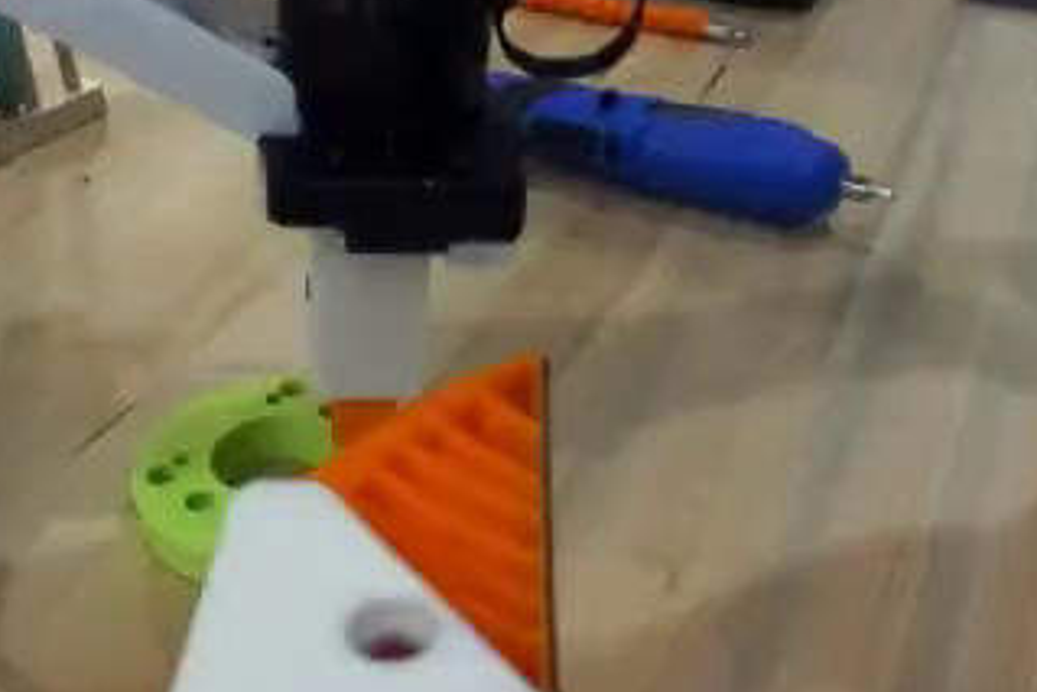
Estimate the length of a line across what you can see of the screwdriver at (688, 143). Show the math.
True size ≈ 4.5 cm
Opposite edges: (677, 203), (696, 107)
Apparent size = √((696 − 677)² + (203 − 107)²) = 98 px
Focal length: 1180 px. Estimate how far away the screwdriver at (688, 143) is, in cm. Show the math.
Depth = focal length × true size / apparent size = 1180 × 4.5 / 98 = 54.2 cm
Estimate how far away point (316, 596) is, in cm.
13.8
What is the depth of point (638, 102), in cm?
56.3
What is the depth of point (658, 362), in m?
0.470
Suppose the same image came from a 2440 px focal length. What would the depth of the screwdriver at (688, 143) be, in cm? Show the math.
Depth = focal length × true size / apparent size = 2440 × 4.5 / 98 = 112.0 cm
